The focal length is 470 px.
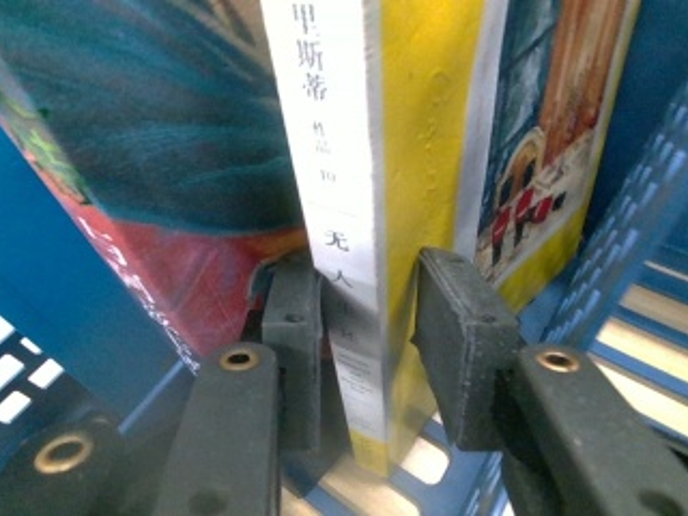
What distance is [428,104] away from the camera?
70mm

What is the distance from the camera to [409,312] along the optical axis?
0.328 ft

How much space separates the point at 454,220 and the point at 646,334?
167mm

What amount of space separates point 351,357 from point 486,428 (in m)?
0.03

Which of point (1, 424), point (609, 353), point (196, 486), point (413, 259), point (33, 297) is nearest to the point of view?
point (196, 486)

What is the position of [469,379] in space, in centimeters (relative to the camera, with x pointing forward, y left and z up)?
(7.2, -1.9, -1.9)

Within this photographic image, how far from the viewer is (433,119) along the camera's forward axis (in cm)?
7.3

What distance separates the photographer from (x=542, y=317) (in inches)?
8.52

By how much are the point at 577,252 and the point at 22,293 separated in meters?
0.24

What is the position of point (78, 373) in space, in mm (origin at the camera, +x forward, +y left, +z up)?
(157, 91, -39)

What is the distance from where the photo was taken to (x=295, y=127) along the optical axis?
0.06m

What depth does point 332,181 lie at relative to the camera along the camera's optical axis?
68 mm

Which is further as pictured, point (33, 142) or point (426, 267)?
point (426, 267)

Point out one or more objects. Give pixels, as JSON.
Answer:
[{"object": "blue divider wall", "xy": [671, 162]}]

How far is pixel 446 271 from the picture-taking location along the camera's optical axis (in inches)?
3.35

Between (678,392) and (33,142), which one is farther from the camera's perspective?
(678,392)

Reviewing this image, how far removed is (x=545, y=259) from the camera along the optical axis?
0.682 ft

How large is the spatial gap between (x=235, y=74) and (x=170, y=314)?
0.114 ft
